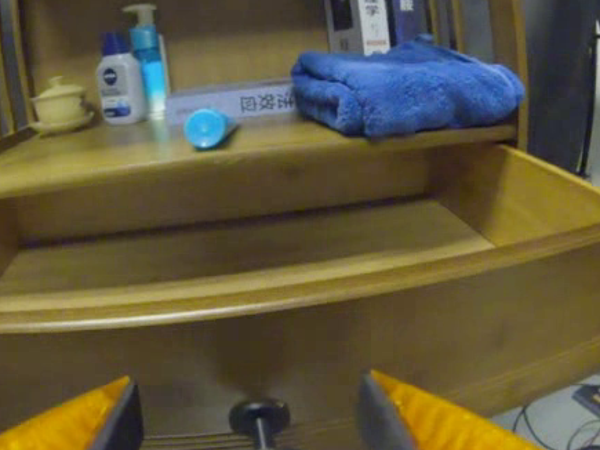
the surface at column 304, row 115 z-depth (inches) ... 18.3
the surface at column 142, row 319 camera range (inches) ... 6.1
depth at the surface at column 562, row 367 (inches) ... 9.1
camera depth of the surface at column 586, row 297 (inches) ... 8.2
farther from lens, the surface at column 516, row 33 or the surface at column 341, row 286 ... surface at column 516, row 33
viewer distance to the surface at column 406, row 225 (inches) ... 18.2
